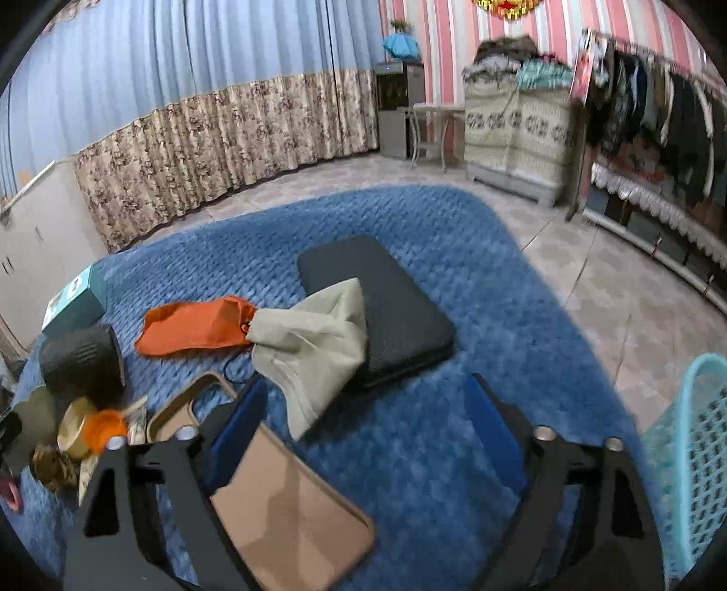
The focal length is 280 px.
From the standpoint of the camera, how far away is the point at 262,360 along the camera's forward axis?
0.172m

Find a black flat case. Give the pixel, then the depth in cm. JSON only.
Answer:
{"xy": [381, 299], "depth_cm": 20.4}

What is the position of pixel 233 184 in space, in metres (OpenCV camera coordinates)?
(-1.147, -0.997, 2.114)

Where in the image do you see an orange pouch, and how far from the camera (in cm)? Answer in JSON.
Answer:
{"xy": [196, 325], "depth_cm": 20.3}

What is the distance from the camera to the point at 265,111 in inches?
75.79

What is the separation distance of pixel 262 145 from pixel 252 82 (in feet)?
2.017

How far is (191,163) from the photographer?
68.22 inches

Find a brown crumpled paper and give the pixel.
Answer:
(52,468)

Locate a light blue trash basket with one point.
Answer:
(685, 459)

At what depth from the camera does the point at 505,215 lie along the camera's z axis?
4.823ft

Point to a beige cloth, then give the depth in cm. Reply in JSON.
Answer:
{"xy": [314, 345], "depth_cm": 15.1}

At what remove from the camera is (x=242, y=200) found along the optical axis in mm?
2016

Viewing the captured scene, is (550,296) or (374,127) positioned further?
(374,127)

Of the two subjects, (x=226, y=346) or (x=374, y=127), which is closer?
(x=226, y=346)

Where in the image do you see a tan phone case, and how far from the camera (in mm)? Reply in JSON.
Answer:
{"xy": [282, 508], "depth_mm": 111}

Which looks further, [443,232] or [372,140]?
[372,140]

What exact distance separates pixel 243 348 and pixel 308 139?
267.7cm

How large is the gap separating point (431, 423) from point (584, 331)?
3.222 ft

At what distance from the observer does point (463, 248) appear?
0.859 ft

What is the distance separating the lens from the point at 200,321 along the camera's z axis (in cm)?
20.4

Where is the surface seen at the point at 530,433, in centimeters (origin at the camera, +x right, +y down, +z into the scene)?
(5.2, 4.2, 6.9)

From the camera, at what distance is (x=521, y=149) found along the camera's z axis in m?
1.465

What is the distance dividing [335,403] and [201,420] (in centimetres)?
9.4
